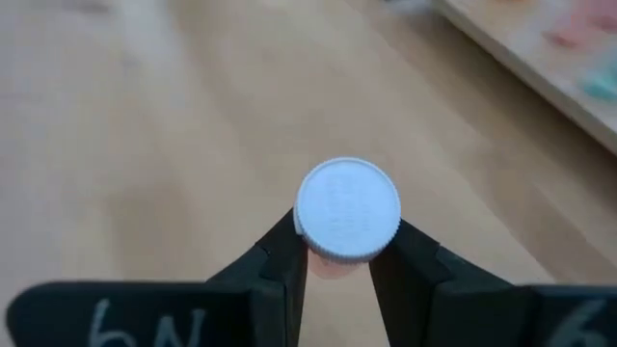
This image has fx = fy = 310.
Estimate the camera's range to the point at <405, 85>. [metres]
From where the picture was taken, the point at <405, 85> is about 0.288 metres away.

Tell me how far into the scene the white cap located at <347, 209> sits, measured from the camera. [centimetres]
The camera is separated from the white cap located at <347, 209> by 7.4 centimetres.

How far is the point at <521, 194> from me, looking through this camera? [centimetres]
From where the picture was taken, the point at <521, 194> is about 23.3 centimetres away.

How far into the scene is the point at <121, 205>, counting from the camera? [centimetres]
The distance from the camera to the point at <121, 205> is 19.5 centimetres.

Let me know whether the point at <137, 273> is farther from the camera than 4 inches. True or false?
True.

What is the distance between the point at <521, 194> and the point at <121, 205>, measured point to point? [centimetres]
In the real scene, the point at <521, 194> and the point at <121, 205> are separated by 27.8 centimetres, point to point.

